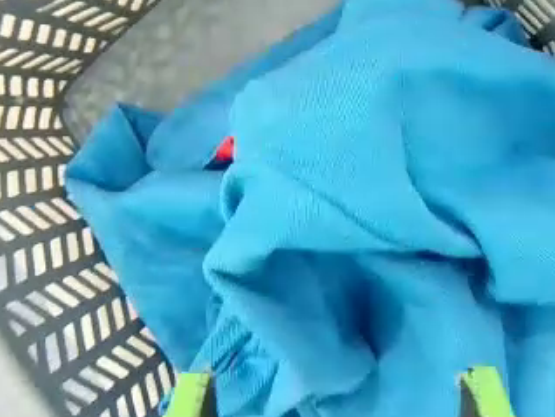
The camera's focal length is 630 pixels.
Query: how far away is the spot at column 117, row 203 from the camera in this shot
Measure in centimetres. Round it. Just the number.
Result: 24
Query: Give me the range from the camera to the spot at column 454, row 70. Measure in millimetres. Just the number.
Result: 165
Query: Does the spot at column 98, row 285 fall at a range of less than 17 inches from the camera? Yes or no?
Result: Yes
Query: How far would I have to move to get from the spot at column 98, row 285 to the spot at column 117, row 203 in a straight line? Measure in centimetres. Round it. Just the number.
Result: 5
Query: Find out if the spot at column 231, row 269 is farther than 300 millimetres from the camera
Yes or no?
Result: No
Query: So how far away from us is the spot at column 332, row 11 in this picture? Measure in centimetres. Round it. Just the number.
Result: 26
